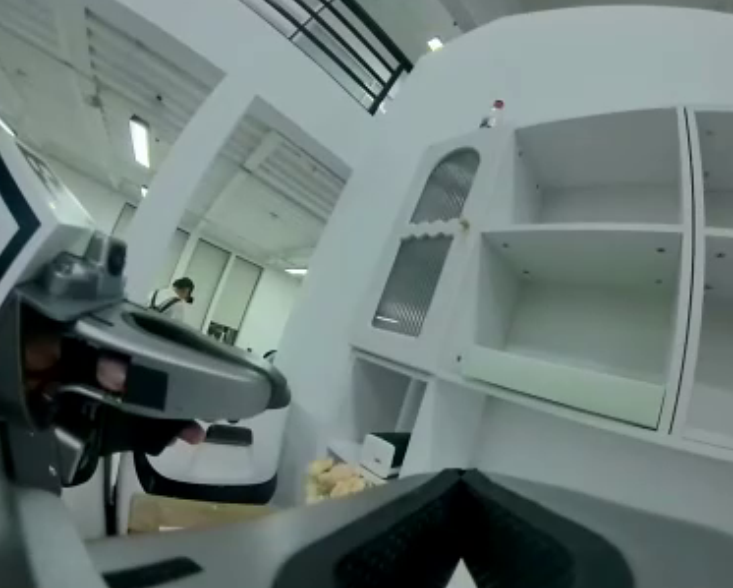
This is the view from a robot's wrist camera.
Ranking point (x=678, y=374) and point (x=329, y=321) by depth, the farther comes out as point (x=329, y=321).
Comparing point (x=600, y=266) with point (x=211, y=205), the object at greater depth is point (x=211, y=205).
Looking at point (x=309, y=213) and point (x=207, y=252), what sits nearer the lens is point (x=309, y=213).
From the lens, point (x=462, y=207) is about 2 feet away.
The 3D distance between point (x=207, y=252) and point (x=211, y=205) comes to 9 feet.
